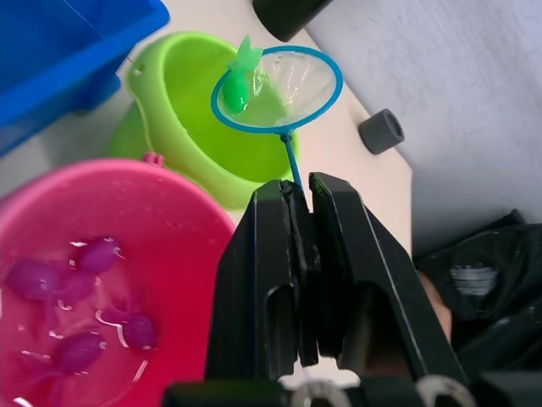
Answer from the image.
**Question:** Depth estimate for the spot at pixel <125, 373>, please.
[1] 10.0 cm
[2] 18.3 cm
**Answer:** [2] 18.3 cm

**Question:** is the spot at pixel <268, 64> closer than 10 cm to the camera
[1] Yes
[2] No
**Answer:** [2] No

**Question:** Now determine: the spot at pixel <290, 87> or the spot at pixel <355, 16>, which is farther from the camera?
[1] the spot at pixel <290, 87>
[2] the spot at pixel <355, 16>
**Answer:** [2] the spot at pixel <355, 16>

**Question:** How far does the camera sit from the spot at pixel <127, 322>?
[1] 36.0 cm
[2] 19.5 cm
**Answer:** [2] 19.5 cm

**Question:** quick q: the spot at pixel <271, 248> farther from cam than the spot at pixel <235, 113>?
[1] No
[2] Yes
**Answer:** [1] No

